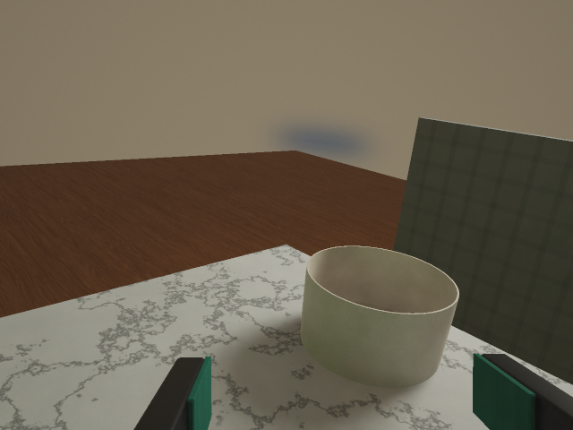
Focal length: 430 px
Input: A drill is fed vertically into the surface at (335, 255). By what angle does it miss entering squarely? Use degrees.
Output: approx. 89°
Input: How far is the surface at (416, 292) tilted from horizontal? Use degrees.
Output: approx. 88°
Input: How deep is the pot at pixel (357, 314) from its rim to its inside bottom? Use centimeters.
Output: approx. 5.0 cm
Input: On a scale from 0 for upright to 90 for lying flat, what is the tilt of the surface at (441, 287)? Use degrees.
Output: approx. 1°
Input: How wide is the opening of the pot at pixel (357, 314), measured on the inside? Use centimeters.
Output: approx. 10.2 cm
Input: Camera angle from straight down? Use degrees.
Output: approx. 72°
